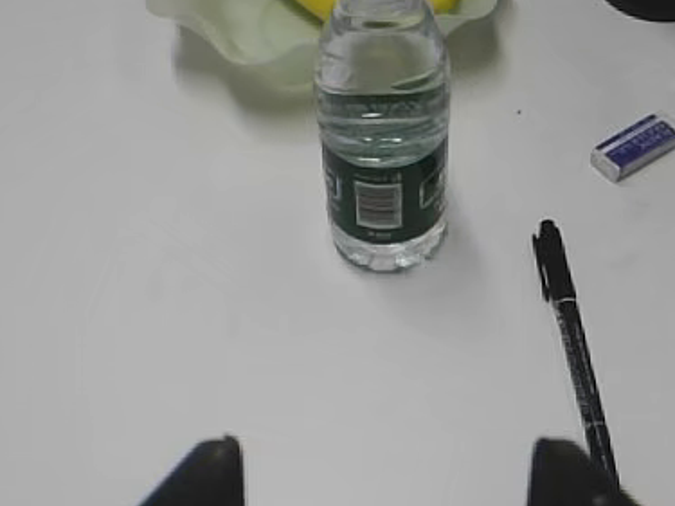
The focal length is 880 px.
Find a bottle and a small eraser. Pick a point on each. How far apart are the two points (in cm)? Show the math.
Bottle: at (384, 63), depth ≈ 34.2 cm
Small eraser: at (627, 152), depth ≈ 46.6 cm
Gap in the image plane ≈ 13.2 cm
Depth gap = 46.6 − 34.2 = 12.4 cm
Total distance = √(gap in the image plane² + depth gap²) = √(13.2² + 12.4²) = 18.1 cm
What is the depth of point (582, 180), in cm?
46.9
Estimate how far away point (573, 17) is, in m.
0.56
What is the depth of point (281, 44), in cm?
55.7
